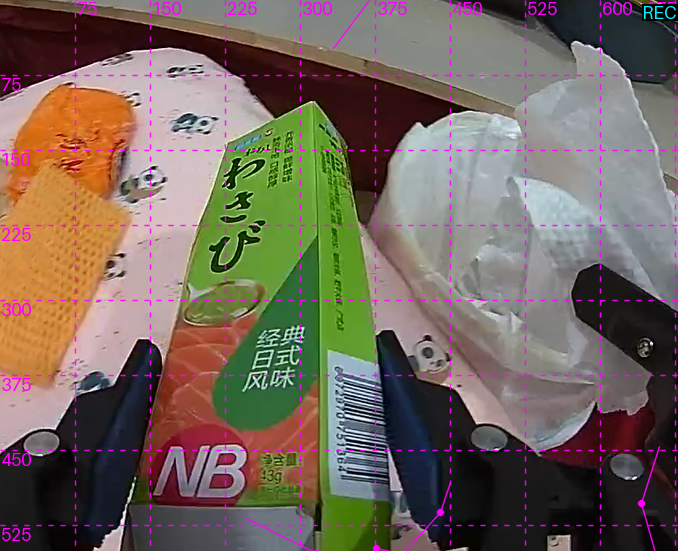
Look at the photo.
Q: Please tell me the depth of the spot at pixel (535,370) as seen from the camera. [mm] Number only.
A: 250
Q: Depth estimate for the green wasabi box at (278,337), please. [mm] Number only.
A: 110
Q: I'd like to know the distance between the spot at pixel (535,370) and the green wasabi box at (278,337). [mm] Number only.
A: 189
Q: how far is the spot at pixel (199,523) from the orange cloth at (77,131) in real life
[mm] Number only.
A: 341
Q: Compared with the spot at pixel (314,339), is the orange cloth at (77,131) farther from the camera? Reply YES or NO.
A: YES
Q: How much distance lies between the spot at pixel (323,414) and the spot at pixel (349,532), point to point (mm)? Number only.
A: 24
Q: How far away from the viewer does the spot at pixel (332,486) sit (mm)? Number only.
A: 87
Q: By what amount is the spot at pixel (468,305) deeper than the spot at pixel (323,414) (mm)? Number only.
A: 170
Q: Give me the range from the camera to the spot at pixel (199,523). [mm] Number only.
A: 85
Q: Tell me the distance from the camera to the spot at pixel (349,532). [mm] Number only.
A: 84
